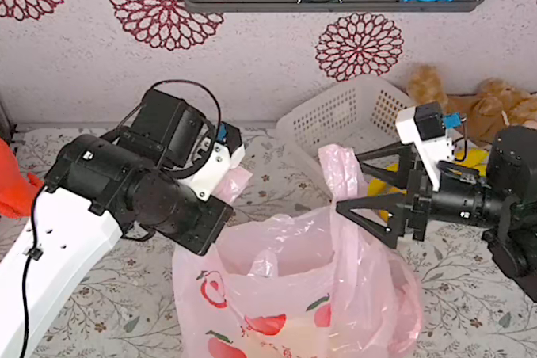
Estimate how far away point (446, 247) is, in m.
1.050
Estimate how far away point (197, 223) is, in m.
0.655
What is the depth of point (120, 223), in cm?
50.5
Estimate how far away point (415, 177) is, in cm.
65.4
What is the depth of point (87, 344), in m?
0.933
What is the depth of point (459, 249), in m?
1.046
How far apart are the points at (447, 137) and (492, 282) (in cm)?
47.6
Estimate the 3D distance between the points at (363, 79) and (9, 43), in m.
0.693
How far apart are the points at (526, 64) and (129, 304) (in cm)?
88.3
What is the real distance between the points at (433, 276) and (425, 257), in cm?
4.2
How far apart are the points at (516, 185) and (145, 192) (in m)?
0.373
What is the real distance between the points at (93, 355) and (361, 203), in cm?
52.1
